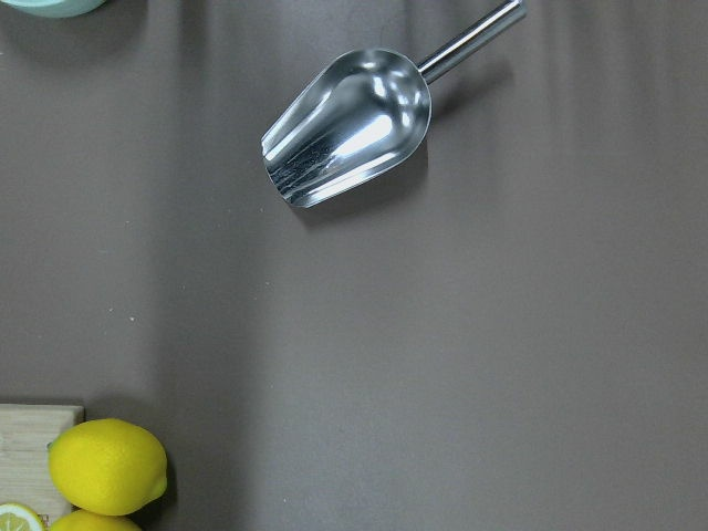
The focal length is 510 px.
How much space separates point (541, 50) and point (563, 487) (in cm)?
37.3

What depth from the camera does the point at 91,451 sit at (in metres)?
0.37

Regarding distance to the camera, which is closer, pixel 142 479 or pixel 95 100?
pixel 142 479

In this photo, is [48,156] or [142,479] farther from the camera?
[48,156]

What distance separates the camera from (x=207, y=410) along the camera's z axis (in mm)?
429

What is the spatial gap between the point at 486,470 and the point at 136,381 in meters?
0.30

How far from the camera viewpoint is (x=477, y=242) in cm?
43.6

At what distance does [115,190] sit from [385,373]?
27.9 cm

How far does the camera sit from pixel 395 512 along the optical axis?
0.42 meters

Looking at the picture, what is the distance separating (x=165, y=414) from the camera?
0.43 m

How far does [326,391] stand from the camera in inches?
16.91

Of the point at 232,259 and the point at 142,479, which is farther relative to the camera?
the point at 232,259

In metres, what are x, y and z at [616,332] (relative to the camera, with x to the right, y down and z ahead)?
(0.221, 0.058, 0.432)

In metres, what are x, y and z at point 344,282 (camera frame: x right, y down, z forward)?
(-0.009, 0.016, 0.435)

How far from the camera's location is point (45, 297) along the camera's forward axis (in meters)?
0.44

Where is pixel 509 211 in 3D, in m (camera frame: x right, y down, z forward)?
(0.132, -0.045, 0.437)

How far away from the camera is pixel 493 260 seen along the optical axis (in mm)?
435

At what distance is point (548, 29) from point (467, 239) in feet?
0.65

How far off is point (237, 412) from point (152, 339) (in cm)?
9.5

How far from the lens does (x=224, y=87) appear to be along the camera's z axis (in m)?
0.45

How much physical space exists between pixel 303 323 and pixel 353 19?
269 mm
